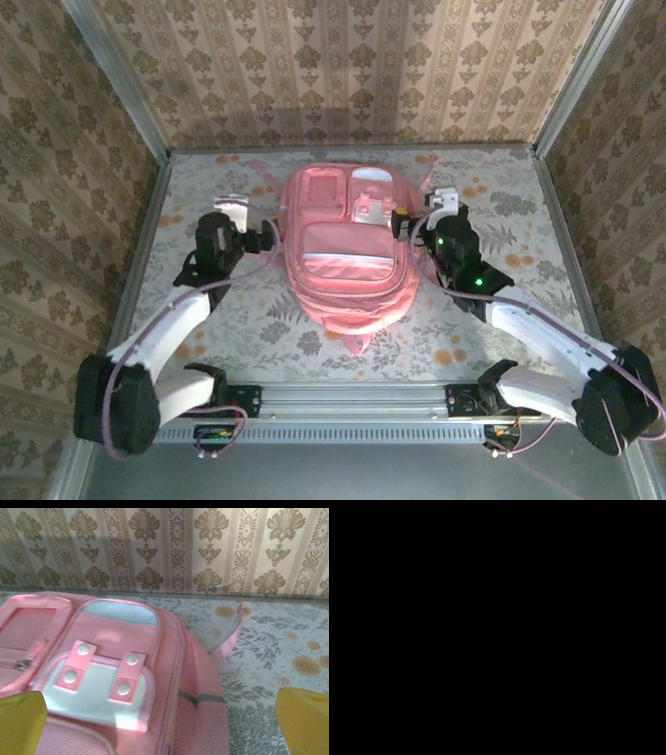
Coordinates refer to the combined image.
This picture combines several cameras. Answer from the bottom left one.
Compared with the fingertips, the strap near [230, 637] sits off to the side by 13 centimeters right.
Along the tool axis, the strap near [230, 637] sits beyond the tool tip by 29 centimeters.
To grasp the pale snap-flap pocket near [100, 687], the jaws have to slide left.
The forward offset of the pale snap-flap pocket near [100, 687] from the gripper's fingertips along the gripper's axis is 11 centimeters.
